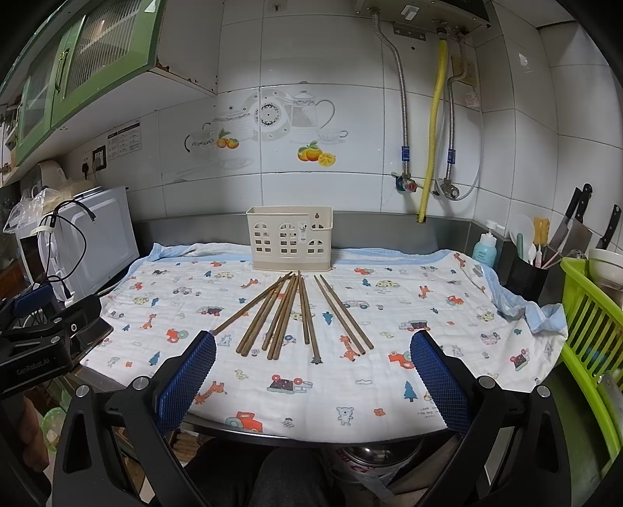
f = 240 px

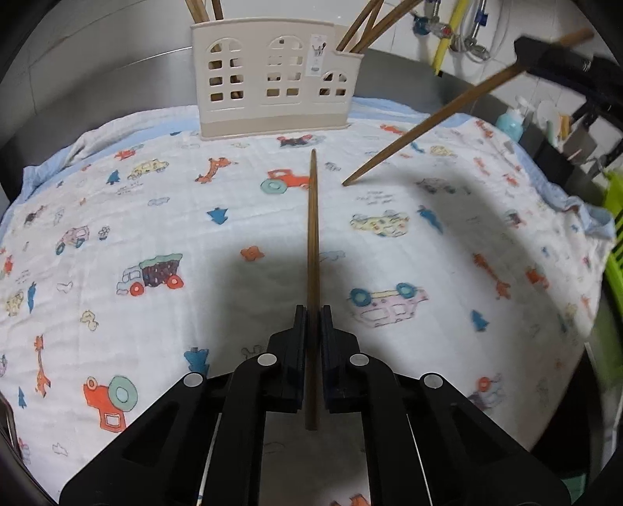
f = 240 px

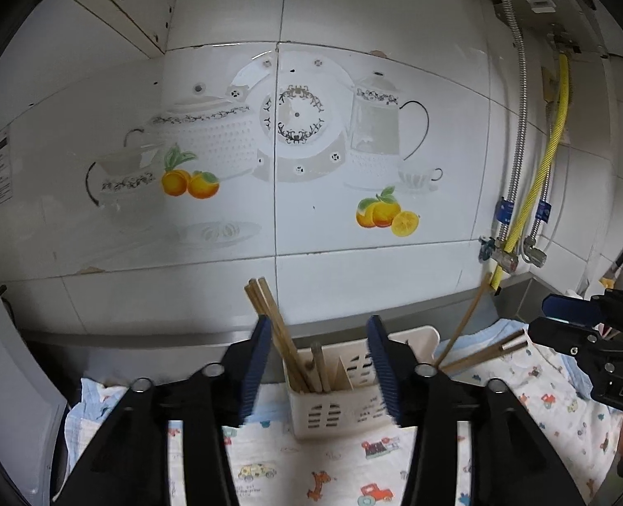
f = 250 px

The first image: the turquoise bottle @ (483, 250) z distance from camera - 19.6 inches
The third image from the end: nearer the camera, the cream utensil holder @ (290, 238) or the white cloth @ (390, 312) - the white cloth
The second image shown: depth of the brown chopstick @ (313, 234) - 6.6 inches
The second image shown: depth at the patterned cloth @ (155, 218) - 6.3 inches
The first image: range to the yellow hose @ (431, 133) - 19.4 inches
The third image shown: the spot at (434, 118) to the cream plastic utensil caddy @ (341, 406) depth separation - 1.5 inches
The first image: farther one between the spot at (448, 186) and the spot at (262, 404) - the spot at (448, 186)
